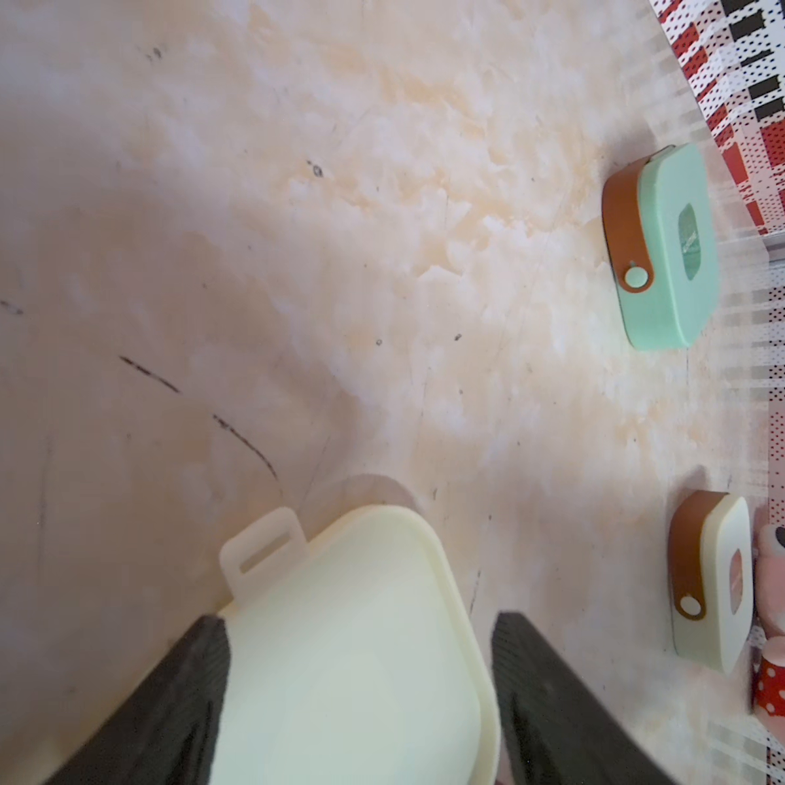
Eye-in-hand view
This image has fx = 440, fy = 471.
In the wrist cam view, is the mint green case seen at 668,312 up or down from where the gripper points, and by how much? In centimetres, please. That's 1.1cm up, gripper frame.
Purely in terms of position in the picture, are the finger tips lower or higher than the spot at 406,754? The finger tips are higher in the picture.
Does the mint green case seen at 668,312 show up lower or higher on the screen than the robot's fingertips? In the frame, the mint green case seen at 668,312 appears higher than the robot's fingertips.
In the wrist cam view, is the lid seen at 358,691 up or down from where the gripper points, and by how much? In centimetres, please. That's 4.7cm down, gripper frame.
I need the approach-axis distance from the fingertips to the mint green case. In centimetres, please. Estimated 18.0cm.
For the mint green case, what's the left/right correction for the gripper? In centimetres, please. Best guess: 17.6cm right.
